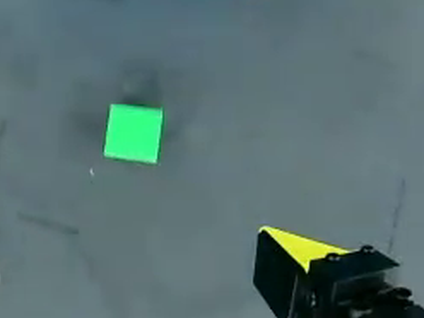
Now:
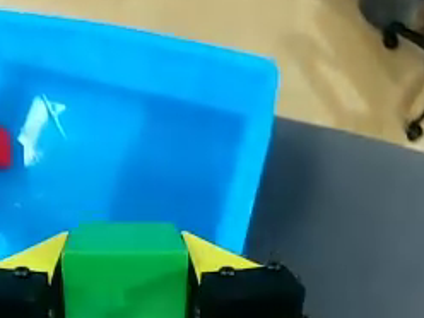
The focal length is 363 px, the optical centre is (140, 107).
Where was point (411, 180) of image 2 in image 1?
out of view
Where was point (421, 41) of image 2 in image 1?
out of view
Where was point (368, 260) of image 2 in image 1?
out of view
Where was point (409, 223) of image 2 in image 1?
out of view
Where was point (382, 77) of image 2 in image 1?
out of view
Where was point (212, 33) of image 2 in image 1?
out of view
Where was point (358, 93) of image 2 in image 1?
out of view
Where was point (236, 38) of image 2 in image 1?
out of view
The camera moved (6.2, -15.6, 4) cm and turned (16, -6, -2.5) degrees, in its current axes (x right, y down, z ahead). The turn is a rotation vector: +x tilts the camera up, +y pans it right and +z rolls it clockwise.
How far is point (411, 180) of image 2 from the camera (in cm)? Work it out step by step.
Same point in image 1: out of view, so can't triangulate
Depth by eye: about 22.0 cm
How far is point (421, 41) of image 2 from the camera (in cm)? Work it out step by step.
Same point in image 1: out of view, so can't triangulate
Depth by eye: about 93.0 cm
